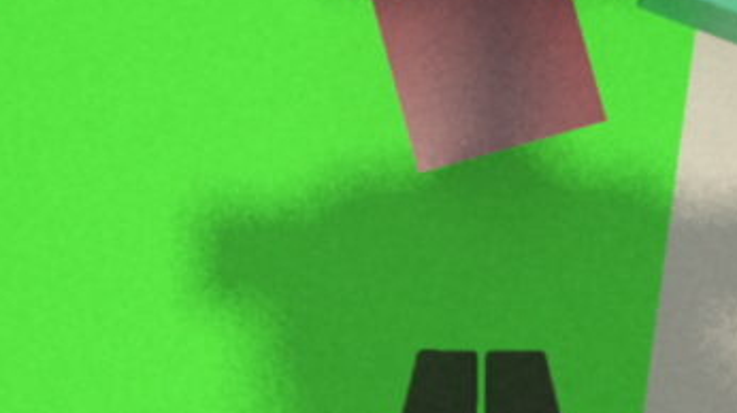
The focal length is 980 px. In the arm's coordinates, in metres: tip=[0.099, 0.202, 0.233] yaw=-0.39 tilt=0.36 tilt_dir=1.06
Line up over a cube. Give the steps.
Cube: at (486, 54)
Where the gripper would land: (455, 251)
Gap right in the image ~ 0.007 m
Gap up in the image ~ 0.057 m
Image right, in the arm's axes = (cos(yaw), sin(yaw)) = (cos(-0.39), sin(-0.39)) = (0.925, -0.380)
Image up, in the arm's axes = (-sin(yaw), cos(yaw)) = (0.380, 0.925)
Move = gap right * image right + gap up * image up = 0.007 * (0.925, -0.380) + 0.057 * (0.380, 0.925) = (0.028, 0.050) m
New position = tip + move = (0.099, 0.202) + (0.028, 0.050) = (0.127, 0.252) m
Distance to move = sqrt(0.028**2 + 0.050**2) = 0.057 m
Lined up before the move (within 0.02 m)? 0.057 >= 0.02, so no
